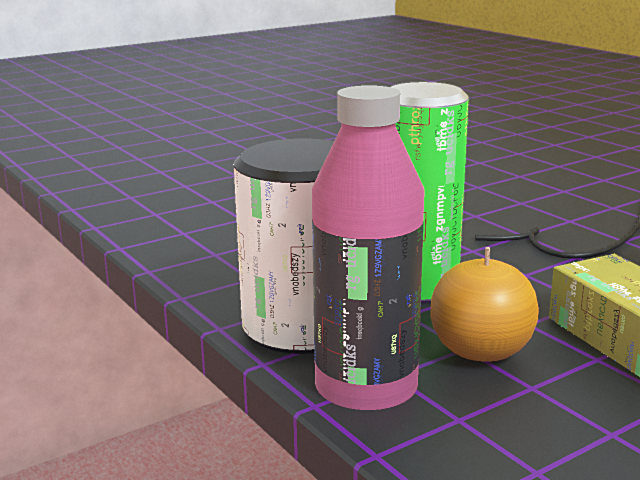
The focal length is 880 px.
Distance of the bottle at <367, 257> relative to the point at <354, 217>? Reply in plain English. Looks like 2 cm.
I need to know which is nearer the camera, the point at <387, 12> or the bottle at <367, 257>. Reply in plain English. The bottle at <367, 257> is the nearer one.
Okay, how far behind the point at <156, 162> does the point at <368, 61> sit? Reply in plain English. The point at <368, 61> sits 47 cm further back.
